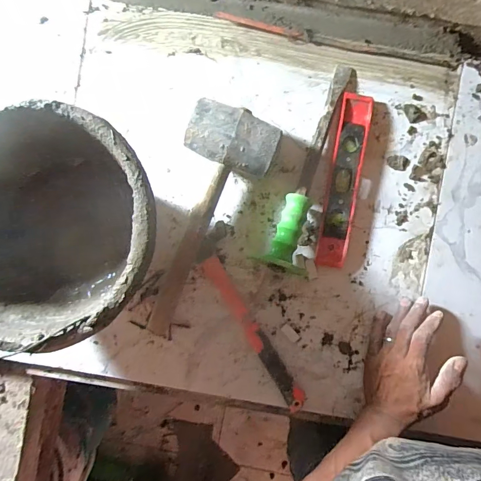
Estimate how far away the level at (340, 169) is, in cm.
49.1
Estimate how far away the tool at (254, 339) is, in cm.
49.0
